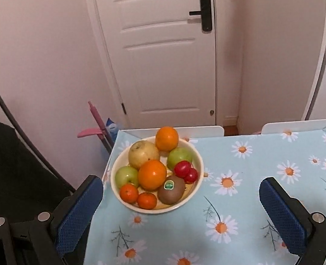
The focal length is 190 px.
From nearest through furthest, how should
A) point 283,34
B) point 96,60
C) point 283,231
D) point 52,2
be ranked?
point 283,231
point 283,34
point 52,2
point 96,60

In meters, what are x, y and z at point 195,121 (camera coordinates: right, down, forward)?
(0.260, -0.085, 1.458)

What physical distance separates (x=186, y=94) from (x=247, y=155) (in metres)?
0.98

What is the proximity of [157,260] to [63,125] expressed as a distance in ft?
2.46

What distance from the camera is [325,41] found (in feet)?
0.97

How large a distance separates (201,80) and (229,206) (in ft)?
3.40

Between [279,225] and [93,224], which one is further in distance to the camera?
[93,224]

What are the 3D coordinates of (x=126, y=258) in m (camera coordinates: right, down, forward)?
(-0.067, 0.215, 0.261)

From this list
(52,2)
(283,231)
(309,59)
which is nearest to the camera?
(283,231)

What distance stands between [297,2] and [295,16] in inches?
2.09

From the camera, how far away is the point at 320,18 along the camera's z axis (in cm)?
27.2

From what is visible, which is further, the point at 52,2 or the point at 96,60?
the point at 96,60

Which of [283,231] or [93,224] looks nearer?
[283,231]

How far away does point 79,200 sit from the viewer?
0.09 m

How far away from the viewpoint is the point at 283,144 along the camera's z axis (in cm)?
39.2

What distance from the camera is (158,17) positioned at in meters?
0.97

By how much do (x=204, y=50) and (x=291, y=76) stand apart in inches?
26.51

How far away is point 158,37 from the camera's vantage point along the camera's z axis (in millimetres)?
1071

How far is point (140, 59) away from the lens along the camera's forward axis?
1.20 metres

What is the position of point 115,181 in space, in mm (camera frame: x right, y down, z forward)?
(-94, 95, 349)

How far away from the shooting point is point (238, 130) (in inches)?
52.97

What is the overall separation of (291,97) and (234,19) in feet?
2.14

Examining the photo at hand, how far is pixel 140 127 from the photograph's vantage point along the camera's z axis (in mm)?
1621
